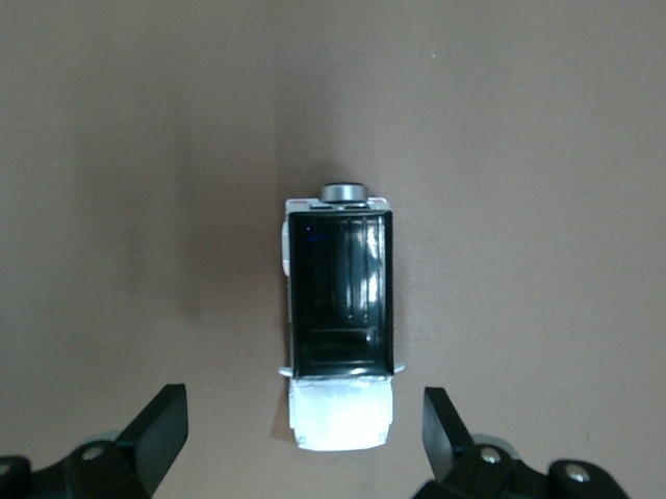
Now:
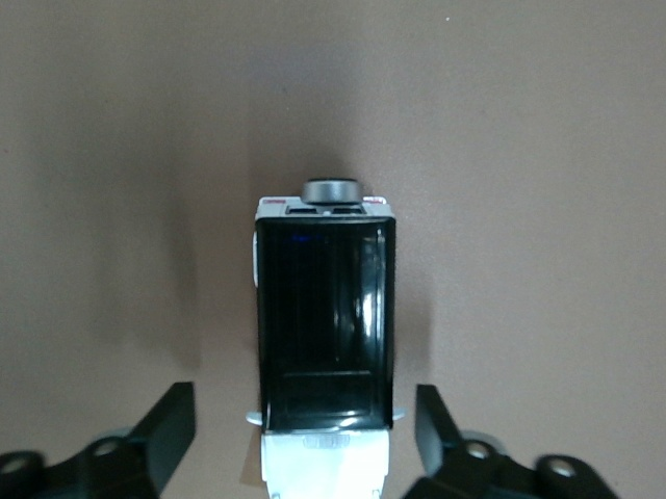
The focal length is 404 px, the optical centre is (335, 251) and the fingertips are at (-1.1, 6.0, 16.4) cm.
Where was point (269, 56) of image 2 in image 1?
[291, 88]
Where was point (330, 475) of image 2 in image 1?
[345, 416]
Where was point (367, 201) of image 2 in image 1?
[371, 200]
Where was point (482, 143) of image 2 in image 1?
[464, 154]
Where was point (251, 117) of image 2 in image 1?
[277, 136]
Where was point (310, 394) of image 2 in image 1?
[329, 347]
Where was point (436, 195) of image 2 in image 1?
[427, 196]
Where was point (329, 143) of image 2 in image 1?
[340, 156]
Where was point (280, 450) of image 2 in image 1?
[305, 395]
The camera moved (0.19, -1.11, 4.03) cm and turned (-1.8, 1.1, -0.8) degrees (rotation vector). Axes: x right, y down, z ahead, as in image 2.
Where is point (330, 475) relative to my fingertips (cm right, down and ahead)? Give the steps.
Same point in image 1: (345, 416)
Lens distortion: small
Without the rotation = (345, 416) rotated by (1.8, -1.1, 0.8) degrees = (335, 401)
Shift in y = 401 - 475 = -74 px
Pixels from centre = 401 - 251 = 150 px
Depth = (focal length · move down - pixels from centre · move ahead) / shift = (404 · (-1.11) - 150 · 4.03) / (-74) = (-448.44 - 604.5) / (-74) = -1052.94 / (-74) = 14.2 cm
Right of the camera = (x - centre x) · depth / focal length = (330 - 335) · 14.2 / 404 = -0.2 cm
Down from the camera = (y - centre y) · depth / focal length = (475 - 251) · 14.2 / 404 = 7.9 cm
Offset = (right, down, depth) - fingertips = (-0.2, 7.9, 14.2) - (-1.1, 6.0, 16.4) = (0.9, 1.9, -2.2) cm
Would closing now pinch that exact spot? maybe
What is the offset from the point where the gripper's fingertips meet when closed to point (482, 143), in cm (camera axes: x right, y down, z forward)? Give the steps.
Same point in image 1: (464, 154)
Lens distortion: small
Without the rotation = (464, 154) rotated by (1.8, -1.1, 0.8) degrees = (458, 143)
Shift in x = 458 - 482 = -24 px
Pixels from centre = 458 - 335 = 123 px
Depth = (focal length · move right - pixels from centre · move ahead) / shift = (404 · 0.19 - 123 · 4.03) / (-24) = (76.76 - 495.69) / (-24) = -418.93 / (-24) = 17.5 cm
Right of the camera = (x - centre x) · depth / focal length = (482 - 335) · 17.5 / 404 = 6.4 cm
Down from the camera = (y - centre y) · depth / focal length = (143 - 251) · 17.5 / 404 = -4.7 cm
Offset = (right, down, depth) - fingertips = (6.4, -4.7, 17.5) - (-1.1, 6.0, 16.4) = (7.5, -10.7, 1.1) cm
Would closing now pinch that exact spot? no
